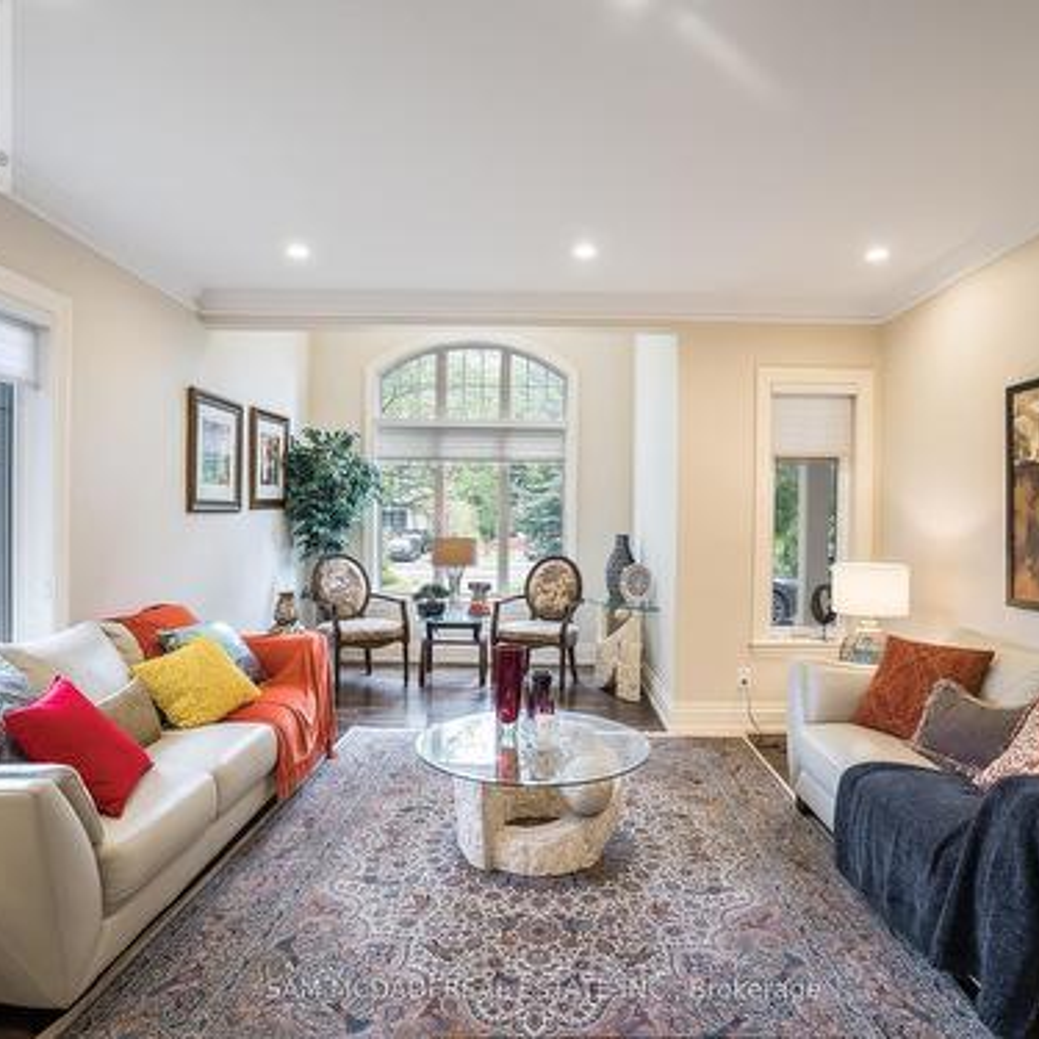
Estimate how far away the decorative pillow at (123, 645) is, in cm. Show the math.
Edges: (106, 619), (138, 663)
Physical size: about 24.3 cm
Apparent size = sqrt((138 - 106)^2 + (663 - 619)^2) = 54 px
Focal length: about 690 px
Depth = focal length * physical size / apparent size = 690 * 24.3 / 54 = 310.5 cm
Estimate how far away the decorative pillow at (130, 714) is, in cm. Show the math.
Edges: (118, 691), (154, 743)
Physical size: about 24.9 cm
Apparent size = sqrt((154 - 118)^2 + (743 - 691)^2) = 63 px
Depth = focal length * physical size / apparent size = 690 * 24.9 / 63 = 272.7 cm
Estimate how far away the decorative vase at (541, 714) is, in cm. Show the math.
Edges: (540, 668), (544, 749)
Physical size: about 33.9 cm
Apparent size = sqrt((544 - 540)^2 + (749 - 668)^2) = 81 px
Depth = focal length * physical size / apparent size = 690 * 33.9 / 81 = 288.8 cm
